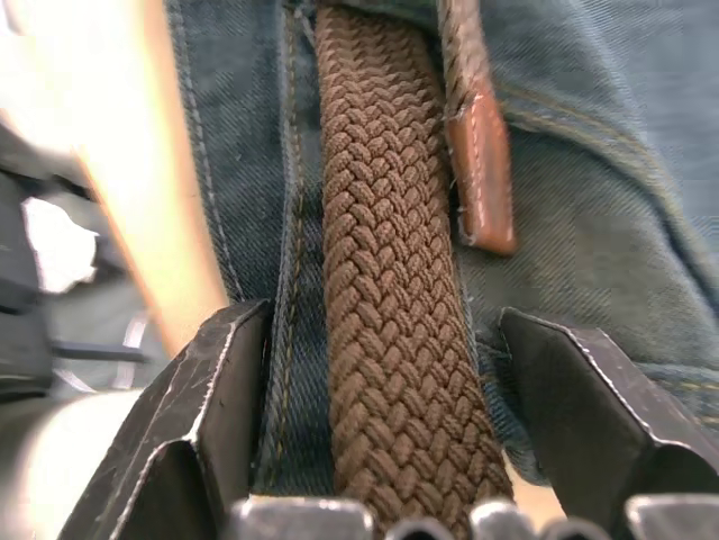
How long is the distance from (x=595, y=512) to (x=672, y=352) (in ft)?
0.152

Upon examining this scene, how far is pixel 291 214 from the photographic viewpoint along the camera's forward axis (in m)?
0.094

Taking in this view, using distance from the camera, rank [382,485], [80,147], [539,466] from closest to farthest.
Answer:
[382,485] < [539,466] < [80,147]

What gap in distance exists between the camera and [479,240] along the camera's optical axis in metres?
0.093

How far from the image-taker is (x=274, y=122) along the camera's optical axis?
10.6cm

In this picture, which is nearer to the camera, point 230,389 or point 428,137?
point 230,389

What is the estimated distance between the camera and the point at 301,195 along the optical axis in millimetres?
94

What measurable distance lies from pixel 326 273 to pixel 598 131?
78mm

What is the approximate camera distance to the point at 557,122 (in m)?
0.110

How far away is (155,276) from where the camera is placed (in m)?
0.107

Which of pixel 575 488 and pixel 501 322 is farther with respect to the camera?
pixel 501 322

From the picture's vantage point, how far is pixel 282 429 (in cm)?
8.3

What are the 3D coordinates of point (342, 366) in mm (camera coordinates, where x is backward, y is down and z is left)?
(-75, 16, 3)

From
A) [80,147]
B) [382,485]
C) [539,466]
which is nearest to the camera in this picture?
[382,485]

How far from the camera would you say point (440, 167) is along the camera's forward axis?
0.316 ft

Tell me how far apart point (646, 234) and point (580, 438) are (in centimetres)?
5.9

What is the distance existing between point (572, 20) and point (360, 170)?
8.0cm

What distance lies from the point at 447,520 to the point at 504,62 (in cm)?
10.8

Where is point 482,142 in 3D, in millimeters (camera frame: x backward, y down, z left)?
(-92, -26, -26)

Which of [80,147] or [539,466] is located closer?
[539,466]

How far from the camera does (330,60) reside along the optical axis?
10.1cm

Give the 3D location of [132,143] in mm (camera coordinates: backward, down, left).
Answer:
(-113, -32, 59)

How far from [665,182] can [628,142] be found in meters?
0.013
